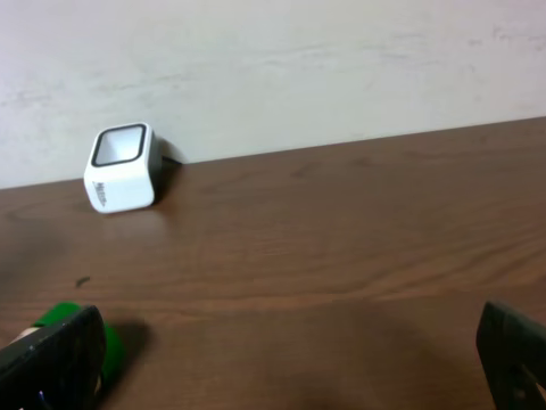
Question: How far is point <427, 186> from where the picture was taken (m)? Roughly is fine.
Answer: about 0.44 metres

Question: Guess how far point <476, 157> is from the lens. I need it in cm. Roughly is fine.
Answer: about 48 centimetres

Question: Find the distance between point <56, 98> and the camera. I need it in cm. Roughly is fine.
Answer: about 58 centimetres

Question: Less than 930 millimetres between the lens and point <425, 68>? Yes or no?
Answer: yes

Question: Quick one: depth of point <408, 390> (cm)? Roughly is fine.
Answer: about 24 centimetres

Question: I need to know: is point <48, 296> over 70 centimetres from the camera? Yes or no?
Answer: no

